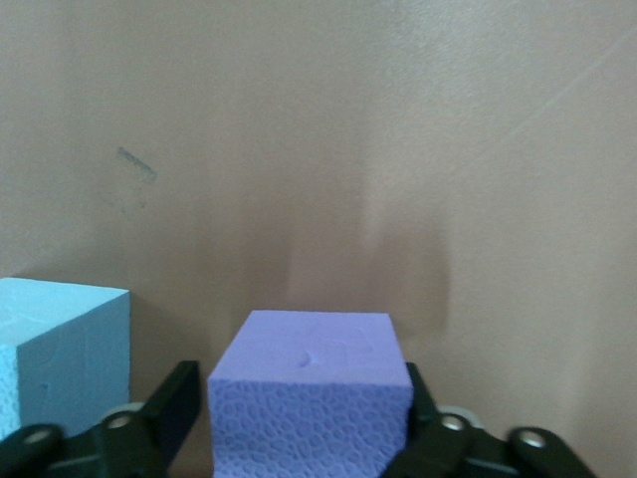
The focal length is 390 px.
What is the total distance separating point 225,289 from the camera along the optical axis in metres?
0.171

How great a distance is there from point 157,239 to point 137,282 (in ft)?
0.073

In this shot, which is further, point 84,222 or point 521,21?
point 84,222

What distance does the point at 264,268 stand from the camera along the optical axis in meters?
0.168

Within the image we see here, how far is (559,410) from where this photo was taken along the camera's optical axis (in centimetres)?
17.0

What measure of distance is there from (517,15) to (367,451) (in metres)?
0.166

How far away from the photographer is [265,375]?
0.117 m

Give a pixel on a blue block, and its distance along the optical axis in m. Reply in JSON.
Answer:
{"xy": [59, 350], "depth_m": 0.133}

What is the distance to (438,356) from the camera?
0.169 meters

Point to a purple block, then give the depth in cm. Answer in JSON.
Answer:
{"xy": [311, 387], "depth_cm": 11.4}

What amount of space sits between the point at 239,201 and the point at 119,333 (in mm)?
79

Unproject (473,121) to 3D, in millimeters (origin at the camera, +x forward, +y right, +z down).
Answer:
(153, 61, -48)

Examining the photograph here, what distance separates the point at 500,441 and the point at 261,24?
0.548 feet

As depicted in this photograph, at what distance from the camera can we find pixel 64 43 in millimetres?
158

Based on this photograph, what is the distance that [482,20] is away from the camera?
0.147m

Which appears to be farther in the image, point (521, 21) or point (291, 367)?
point (521, 21)

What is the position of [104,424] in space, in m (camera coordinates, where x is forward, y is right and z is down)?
(0.107, -0.061, 0.051)

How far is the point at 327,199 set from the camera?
0.530 feet

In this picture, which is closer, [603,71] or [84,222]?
[603,71]
